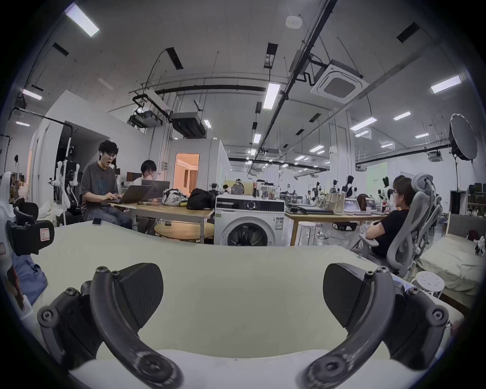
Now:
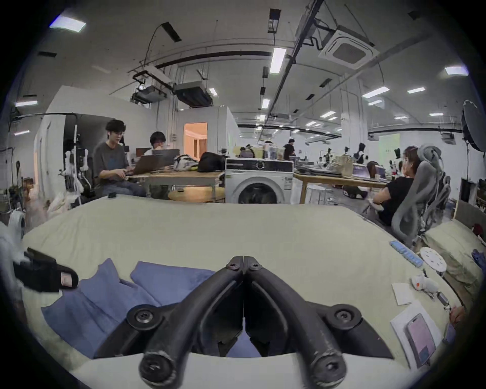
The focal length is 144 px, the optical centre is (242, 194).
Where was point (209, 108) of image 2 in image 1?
[202, 139]
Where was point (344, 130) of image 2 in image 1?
[332, 163]
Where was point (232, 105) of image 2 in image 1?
[225, 139]
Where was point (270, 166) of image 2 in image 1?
[261, 206]
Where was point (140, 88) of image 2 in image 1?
[138, 111]
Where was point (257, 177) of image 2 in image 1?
[247, 217]
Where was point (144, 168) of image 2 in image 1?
[132, 198]
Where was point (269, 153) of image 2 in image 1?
[261, 192]
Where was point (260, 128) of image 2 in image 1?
[250, 162]
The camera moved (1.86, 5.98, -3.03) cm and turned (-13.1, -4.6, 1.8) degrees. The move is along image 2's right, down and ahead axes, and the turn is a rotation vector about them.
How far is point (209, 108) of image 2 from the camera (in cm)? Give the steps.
Same point in image 1: (202, 139)
Lens distortion: too large to triangulate
Depth ≈ 541.4 cm
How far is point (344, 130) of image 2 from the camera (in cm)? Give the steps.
Same point in image 1: (332, 163)
Lens distortion: too large to triangulate
Depth ≈ 492.7 cm
